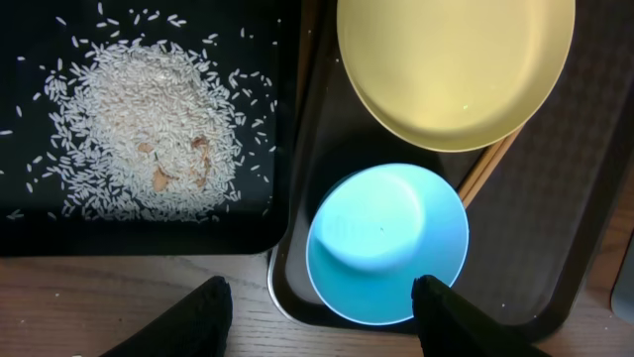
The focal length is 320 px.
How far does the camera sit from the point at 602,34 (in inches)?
10.74

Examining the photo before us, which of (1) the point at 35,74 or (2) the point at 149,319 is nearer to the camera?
(1) the point at 35,74

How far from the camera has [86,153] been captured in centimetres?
22.0

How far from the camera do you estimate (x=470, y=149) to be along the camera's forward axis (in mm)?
250

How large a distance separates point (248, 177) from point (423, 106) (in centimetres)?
14.9

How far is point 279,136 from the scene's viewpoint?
24.1cm

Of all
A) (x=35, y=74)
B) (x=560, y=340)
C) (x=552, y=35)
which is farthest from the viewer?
(x=560, y=340)

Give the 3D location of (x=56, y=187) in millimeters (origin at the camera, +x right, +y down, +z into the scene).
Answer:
(-183, 6, 221)

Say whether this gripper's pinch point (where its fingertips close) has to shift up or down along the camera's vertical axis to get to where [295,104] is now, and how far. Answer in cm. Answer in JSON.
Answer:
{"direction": "up", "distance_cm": 8.8}

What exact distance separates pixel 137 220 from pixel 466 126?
26.6 centimetres

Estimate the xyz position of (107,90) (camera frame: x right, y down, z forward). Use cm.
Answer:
(-14.1, -5.9, 21.1)

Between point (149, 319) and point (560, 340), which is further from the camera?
point (560, 340)

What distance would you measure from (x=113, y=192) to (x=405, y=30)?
24.6 cm

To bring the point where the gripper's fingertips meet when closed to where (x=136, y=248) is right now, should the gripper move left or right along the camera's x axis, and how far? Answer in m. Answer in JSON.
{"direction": "left", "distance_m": 0.119}

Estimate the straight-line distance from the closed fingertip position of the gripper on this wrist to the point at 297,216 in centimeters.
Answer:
16.3

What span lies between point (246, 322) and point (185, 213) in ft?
0.35

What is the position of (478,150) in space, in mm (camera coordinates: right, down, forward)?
(136, -25, 274)

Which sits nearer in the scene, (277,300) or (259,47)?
(259,47)

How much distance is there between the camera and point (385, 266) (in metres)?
0.28

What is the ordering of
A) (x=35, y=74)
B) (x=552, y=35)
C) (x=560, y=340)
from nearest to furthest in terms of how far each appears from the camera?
(x=35, y=74) < (x=552, y=35) < (x=560, y=340)

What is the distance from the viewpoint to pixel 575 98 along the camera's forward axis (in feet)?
0.92

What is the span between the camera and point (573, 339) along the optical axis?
341 mm

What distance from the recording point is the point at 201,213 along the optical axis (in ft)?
0.80

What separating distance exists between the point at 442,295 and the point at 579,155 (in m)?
0.30

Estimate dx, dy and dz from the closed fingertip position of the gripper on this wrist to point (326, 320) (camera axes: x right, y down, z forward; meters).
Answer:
(0.007, 0.085, 0.175)

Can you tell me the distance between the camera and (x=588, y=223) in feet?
1.00

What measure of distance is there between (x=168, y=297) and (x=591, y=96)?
401 millimetres
